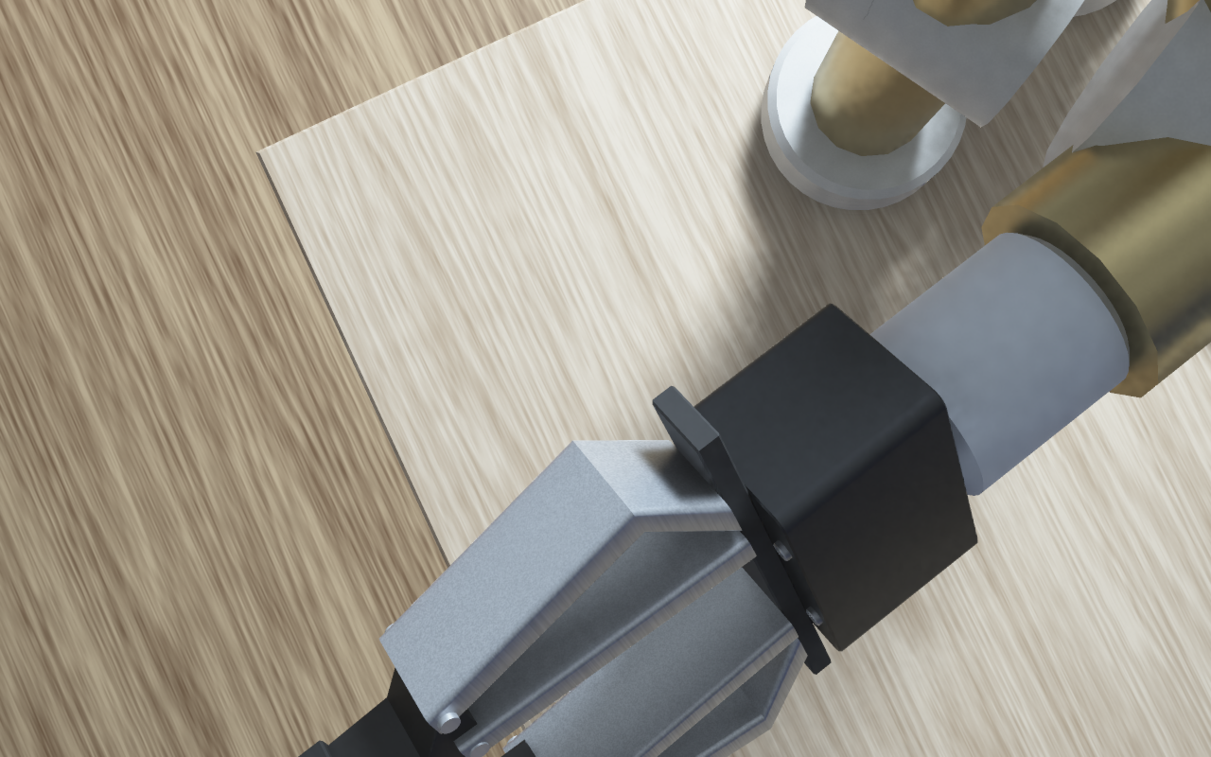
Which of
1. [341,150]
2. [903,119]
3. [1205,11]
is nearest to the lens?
[1205,11]

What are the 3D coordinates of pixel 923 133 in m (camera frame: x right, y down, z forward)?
(0.158, -0.122, 0.655)

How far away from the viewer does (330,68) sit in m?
1.653

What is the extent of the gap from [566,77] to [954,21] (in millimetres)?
270

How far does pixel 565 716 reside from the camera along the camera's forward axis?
32.9 centimetres

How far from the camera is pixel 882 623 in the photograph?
2.204 ft

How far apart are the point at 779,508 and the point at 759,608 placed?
55mm

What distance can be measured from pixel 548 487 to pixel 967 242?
469 mm

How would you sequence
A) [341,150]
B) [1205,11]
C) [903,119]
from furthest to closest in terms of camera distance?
[341,150] → [903,119] → [1205,11]

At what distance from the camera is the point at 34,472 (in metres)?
1.616

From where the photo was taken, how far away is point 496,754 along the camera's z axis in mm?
1593

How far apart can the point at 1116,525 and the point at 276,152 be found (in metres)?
0.475

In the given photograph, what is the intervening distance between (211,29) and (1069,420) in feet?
5.057

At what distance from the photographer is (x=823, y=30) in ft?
2.159

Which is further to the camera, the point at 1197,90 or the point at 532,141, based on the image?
the point at 532,141

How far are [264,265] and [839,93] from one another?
1.167 meters

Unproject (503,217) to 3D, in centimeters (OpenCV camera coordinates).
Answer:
(-5.3, -8.4, 68.6)

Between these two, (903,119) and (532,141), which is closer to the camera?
(903,119)

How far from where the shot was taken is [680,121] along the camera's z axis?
690 millimetres

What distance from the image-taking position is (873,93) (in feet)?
1.847

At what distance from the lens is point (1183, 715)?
0.669 meters

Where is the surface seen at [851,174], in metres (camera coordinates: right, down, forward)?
(0.122, -0.101, 0.653)
